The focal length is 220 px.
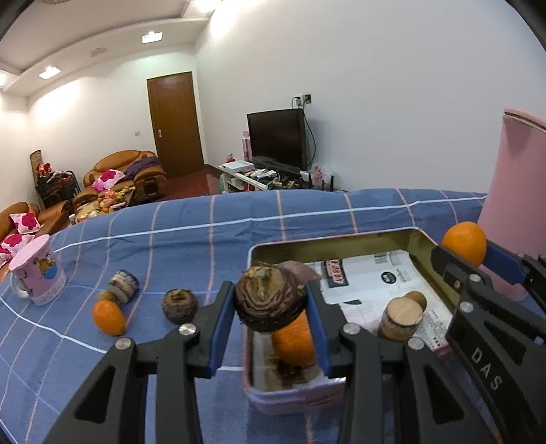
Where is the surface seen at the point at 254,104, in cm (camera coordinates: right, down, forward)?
(-18.7, -123.0, 208.1)

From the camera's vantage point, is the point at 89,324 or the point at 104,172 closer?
the point at 89,324

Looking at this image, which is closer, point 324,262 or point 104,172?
point 324,262

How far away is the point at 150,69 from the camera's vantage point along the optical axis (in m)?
2.922

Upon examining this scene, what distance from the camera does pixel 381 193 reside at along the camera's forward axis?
287 mm

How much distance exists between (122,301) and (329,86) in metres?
1.522

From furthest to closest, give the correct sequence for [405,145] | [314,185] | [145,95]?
[145,95]
[314,185]
[405,145]

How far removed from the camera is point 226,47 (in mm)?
2182

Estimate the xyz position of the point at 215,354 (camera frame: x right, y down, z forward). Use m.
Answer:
(-0.020, 0.047, 0.066)

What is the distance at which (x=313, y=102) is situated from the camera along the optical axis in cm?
140.3

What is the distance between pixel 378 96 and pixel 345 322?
1.273m

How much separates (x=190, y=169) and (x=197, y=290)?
14.214ft

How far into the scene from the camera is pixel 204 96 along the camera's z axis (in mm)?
3345

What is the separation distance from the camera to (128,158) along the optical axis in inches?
119.01

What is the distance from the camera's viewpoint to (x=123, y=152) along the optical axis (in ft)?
9.910

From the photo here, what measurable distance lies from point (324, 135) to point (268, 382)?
152.8 cm

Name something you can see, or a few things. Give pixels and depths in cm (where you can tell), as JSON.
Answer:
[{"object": "blue checked cloth", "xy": [203, 234], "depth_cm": 26.9}, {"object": "pink cup", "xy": [38, 276]}, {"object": "pink tin tray", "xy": [333, 240], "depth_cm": 22.5}, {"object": "striped brown fruit", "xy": [123, 286], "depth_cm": 20.3}, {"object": "dark brown wrinkled fruit", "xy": [270, 299], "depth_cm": 10.0}]

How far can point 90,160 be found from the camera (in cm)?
286.8
